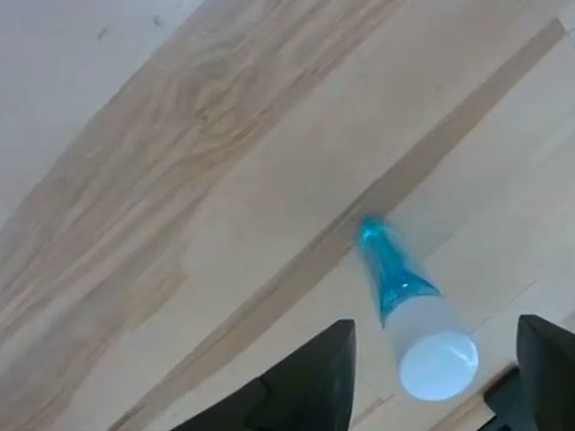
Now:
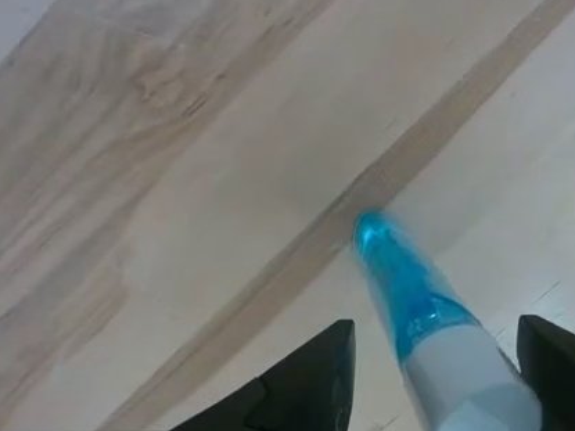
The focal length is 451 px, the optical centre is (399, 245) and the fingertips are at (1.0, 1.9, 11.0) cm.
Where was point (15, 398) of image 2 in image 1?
[95, 357]
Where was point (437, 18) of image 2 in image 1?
[429, 68]
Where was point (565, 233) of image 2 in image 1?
[540, 239]
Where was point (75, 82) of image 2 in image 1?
[157, 115]
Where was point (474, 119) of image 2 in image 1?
[462, 145]
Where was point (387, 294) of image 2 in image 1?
[378, 284]
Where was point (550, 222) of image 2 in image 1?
[527, 229]
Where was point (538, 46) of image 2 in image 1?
[512, 88]
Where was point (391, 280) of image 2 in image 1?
[382, 273]
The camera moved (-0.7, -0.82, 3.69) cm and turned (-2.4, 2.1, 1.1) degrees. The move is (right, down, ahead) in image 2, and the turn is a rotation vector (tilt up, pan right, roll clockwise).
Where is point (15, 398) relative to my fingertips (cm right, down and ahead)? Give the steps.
Match in image 1: (95, 357)
Lens distortion: small
Without the rotation = (95, 357) rotated by (2.4, -2.1, -1.1) degrees = (76, 346)
Disparity in x = 76 − 15 = 61 px
Pixels from centre = 76 − 399 = -323 px
Depth = (focal length × move right − pixels from centre × move ahead) ÷ disparity = (451 × (-0.7) − (-323) × 3.69) ÷ 61 = (-315.7 − (-1191.87)) ÷ 61 = 876.17 ÷ 61 = 14.4 cm
Right of the camera = (x − centre x) × depth ÷ focal length = (15 − 399) × 14.4 ÷ 451 = -12.3 cm
Down from the camera = (y − centre y) × depth ÷ focal length = (398 − 245) × 14.4 ÷ 451 = 4.9 cm
From the fingertips = (right, down, depth) − fingertips = (-12.3, 4.9, 14.4) − (1.0, 1.9, 11.0) = (-13.3, 3.0, 3.4) cm
Between the fingers? no
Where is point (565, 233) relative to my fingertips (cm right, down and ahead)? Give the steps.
Match in image 1: (540, 239)
Lens distortion: small
Without the rotation = (540, 239) rotated by (2.4, -2.1, -1.1) degrees = (522, 218)
Disparity in x = 522 − 565 = -43 px
Pixels from centre = 522 − 399 = 123 px
Depth = (focal length × move right − pixels from centre × move ahead) ÷ disparity = (451 × (-0.7) − 123 × 3.69) ÷ (-43) = (-315.7 − 453.87) ÷ (-43) = -769.57 ÷ (-43) = 17.9 cm
Right of the camera = (x − centre x) × depth ÷ focal length = (565 − 399) × 17.9 ÷ 451 = 6.6 cm
Down from the camera = (y − centre y) × depth ÷ focal length = (233 − 245) × 17.9 ÷ 451 = -0.5 cm
From the fingertips = (right, down, depth) − fingertips = (6.6, -0.5, 17.9) − (1.0, 1.9, 11.0) = (5.6, -2.4, 6.9) cm
Between the fingers? no
